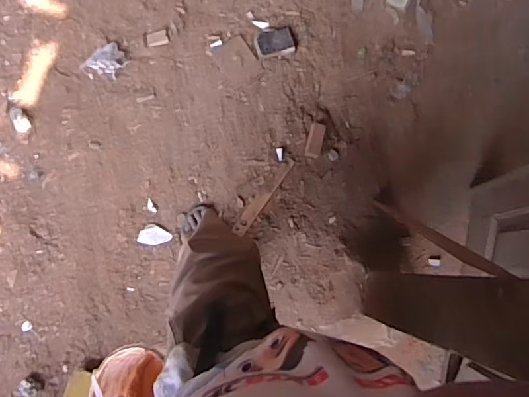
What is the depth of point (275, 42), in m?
1.461
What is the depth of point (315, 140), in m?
1.450
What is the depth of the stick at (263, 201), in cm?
143.1
